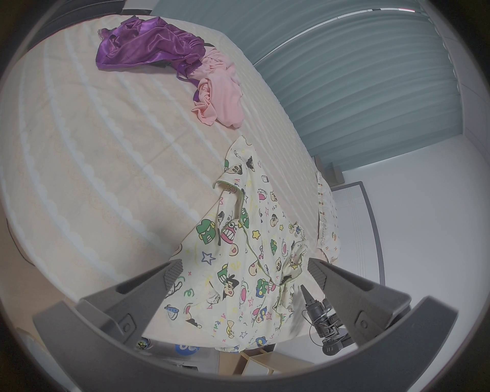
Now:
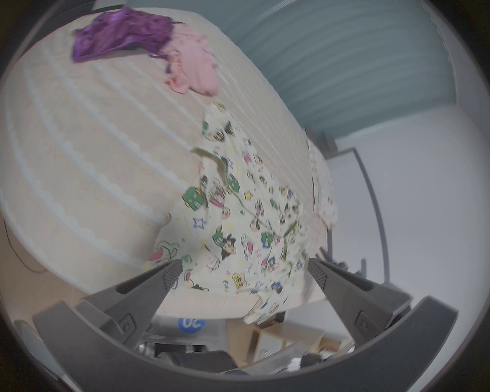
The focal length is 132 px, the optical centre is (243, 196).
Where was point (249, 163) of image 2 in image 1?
[263, 200]
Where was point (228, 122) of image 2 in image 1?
[250, 158]
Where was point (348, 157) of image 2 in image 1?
[354, 190]
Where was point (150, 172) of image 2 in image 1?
[173, 210]
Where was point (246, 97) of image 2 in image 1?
[265, 130]
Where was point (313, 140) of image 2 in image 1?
[321, 171]
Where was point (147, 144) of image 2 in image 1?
[172, 180]
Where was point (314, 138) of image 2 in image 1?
[322, 169]
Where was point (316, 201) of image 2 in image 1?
[320, 236]
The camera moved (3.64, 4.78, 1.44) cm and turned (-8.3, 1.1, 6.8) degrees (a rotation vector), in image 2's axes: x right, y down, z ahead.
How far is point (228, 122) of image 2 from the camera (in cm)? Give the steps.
In image 1: (250, 158)
Lens distortion: too large to triangulate
Depth by eye: about 33.6 cm
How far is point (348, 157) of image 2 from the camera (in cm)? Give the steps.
In image 1: (354, 190)
Lens distortion: too large to triangulate
Depth by eye: about 116.4 cm
